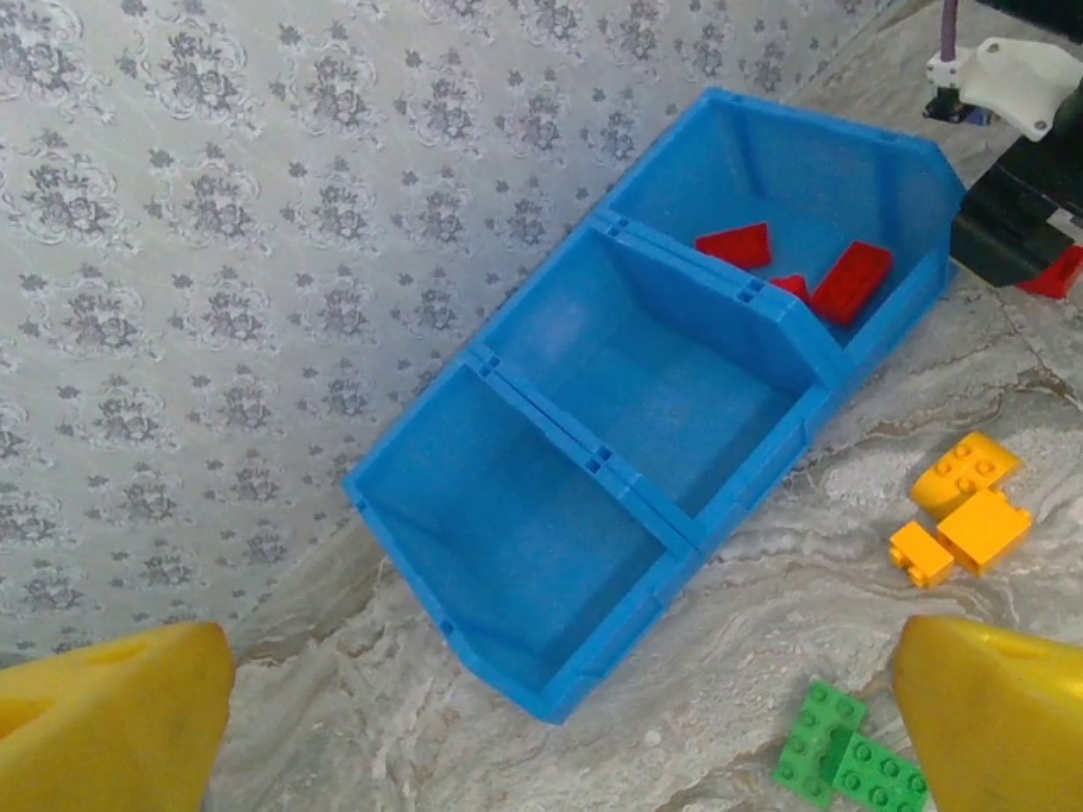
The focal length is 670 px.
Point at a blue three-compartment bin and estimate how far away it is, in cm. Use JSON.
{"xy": [645, 389], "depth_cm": 58.0}
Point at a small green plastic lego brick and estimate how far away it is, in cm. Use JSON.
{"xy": [830, 709], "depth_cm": 39.1}
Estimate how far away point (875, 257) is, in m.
0.513
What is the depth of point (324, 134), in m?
0.475
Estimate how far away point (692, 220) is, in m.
0.612
